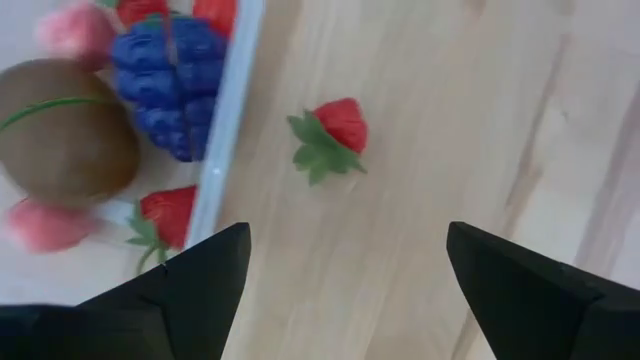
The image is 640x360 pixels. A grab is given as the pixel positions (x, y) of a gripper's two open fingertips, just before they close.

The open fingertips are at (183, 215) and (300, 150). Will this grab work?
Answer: No

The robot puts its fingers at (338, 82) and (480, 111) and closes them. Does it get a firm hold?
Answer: No

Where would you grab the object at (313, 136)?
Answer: [[279, 131], [380, 153]]

